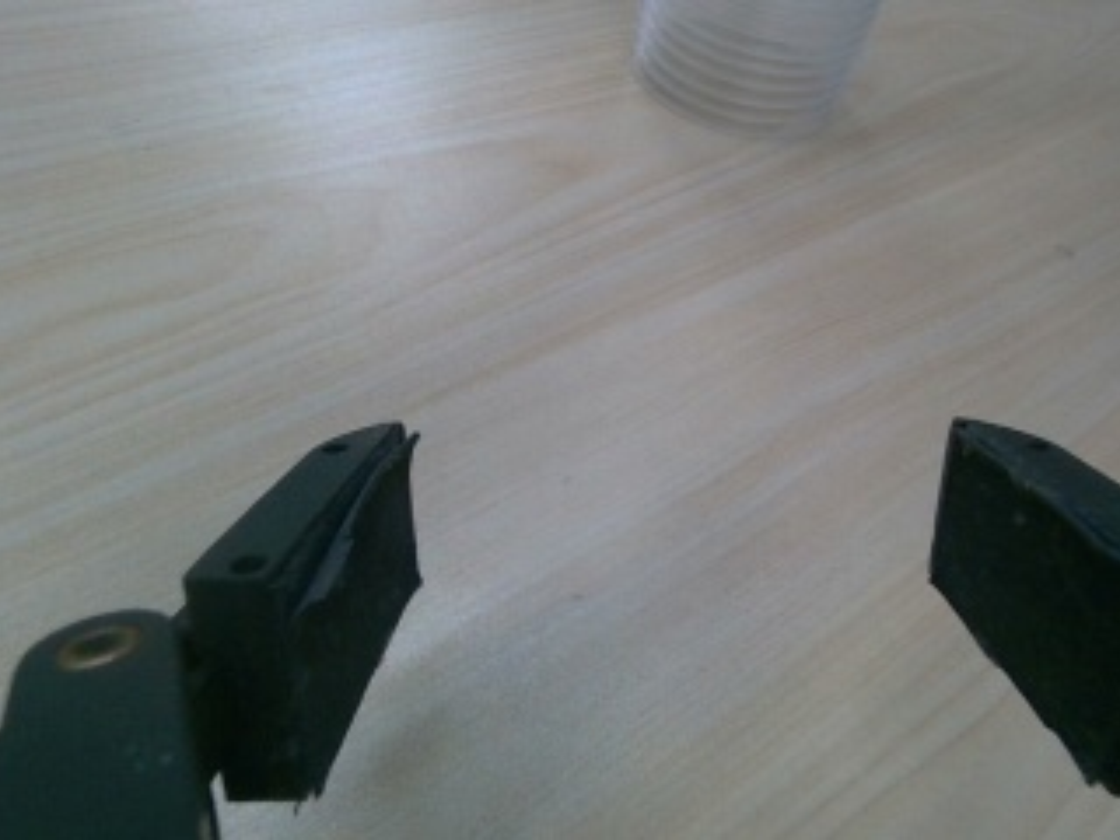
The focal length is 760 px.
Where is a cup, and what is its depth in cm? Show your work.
Location: (743, 61)
Opposite edges: (635, 68), (852, 68)
Apparent size = 852 - 635 = 217 px
True size ≈ 6.4 cm
Distance from the camera = focal length · true size / apparent size = 760 · 6.4 / 217 = 22.4 cm
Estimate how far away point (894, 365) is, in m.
0.19
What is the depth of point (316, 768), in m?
0.07
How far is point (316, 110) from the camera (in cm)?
20.4
